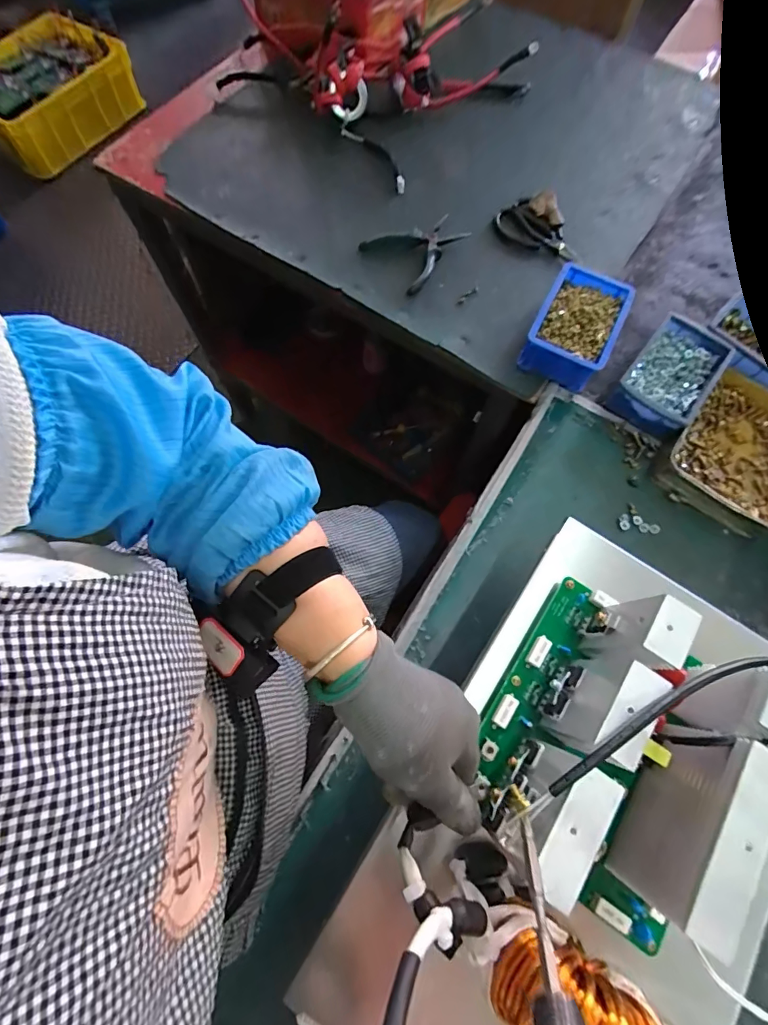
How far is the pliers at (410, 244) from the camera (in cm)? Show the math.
Edge pixels: (467, 232), (408, 296)
Actual size across the line of sight: about 12.7 cm
Apparent size = sqrt((467 - 408)^2 + (296 - 232)^2) = 87 px
Focal length: about 450 px
Distance from the camera = focal length * actual size / apparent size = 450 * 12.7 / 87 = 65.7 cm
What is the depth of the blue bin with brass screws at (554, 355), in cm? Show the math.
Edge pixels: (599, 274), (551, 382)
Actual size across the line of sight: about 15.5 cm
Apparent size = sqrt((599 - 551)^2 + (382 - 274)^2) = 118 px
Distance from the camera = focal length * actual size / apparent size = 450 * 15.5 / 118 = 59.1 cm
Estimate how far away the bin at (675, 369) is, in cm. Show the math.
Edge pixels: (706, 328), (637, 428)
Actual size across the line of sight: about 15.3 cm
Apparent size = sqrt((706 - 637)^2 + (428 - 328)^2) = 121 px
Distance from the camera = focal length * actual size / apparent size = 450 * 15.3 / 121 = 56.9 cm
